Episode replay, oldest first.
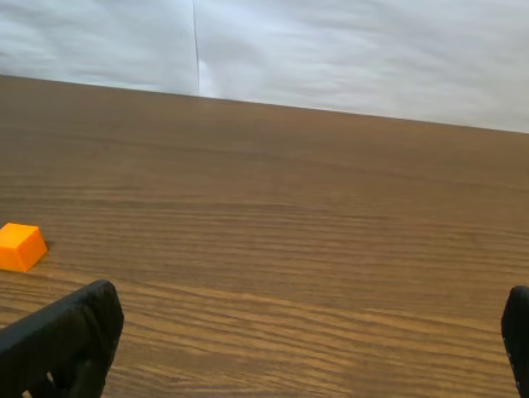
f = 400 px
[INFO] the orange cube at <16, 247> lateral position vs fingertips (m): left 0.230
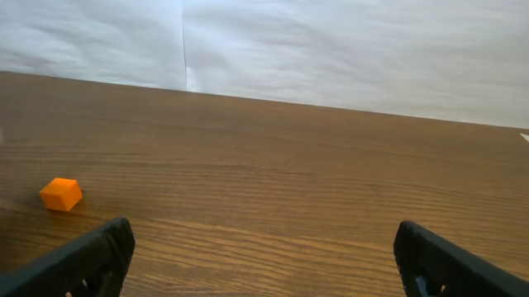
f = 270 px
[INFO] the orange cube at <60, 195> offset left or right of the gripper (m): left 0.231
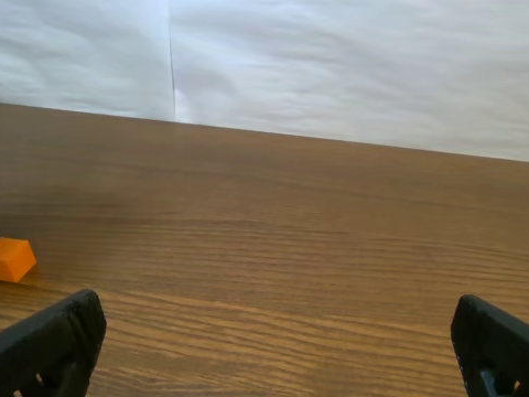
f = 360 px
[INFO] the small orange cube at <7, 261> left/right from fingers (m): left 0.231
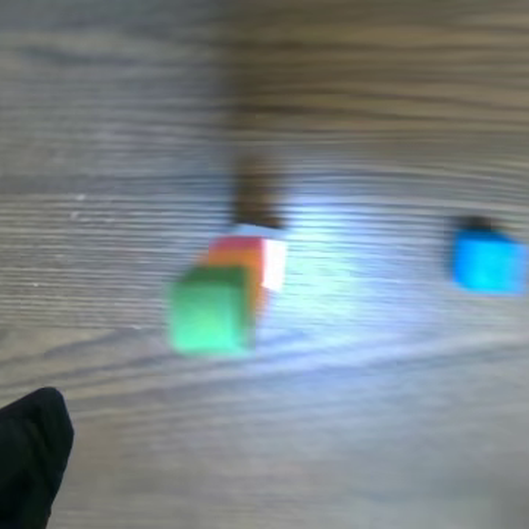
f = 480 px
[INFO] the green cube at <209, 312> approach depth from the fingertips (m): 0.071
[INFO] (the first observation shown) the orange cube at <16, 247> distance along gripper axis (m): 0.165
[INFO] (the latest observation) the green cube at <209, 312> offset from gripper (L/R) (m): left 0.034
